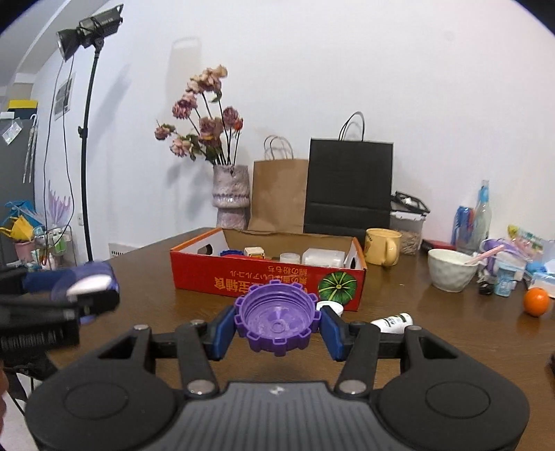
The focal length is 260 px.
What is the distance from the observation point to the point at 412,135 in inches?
27.21

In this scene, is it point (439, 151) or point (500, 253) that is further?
point (439, 151)

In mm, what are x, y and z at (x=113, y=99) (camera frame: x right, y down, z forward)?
(-948, -865, 1064)

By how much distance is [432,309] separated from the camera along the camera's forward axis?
381 mm

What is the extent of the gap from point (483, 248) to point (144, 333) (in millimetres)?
725

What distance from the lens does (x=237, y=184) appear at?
0.833 metres

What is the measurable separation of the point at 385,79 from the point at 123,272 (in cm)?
94.8

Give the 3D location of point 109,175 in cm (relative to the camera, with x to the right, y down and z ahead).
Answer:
(-95.5, -42.7, 118.6)

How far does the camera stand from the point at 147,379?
2.14 inches

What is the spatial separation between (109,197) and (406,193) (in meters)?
1.459

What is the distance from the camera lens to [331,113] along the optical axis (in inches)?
30.00

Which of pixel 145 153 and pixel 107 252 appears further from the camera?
pixel 107 252

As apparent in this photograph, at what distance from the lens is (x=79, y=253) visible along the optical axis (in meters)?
1.487

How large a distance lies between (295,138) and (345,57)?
362 millimetres

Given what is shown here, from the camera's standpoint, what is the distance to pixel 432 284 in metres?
0.484

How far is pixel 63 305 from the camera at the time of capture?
0.346 feet

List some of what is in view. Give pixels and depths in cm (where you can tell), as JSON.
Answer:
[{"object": "white bowl", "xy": [451, 273], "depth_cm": 42.3}, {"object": "small white spray bottle", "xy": [393, 318], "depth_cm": 30.5}, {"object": "brown paper bag", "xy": [279, 196], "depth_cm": 82.8}, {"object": "yellow mug", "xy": [382, 246], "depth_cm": 58.8}, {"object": "black paper bag", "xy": [347, 187], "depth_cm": 70.9}, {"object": "orange", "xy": [535, 301]}]

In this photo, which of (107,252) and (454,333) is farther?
(107,252)
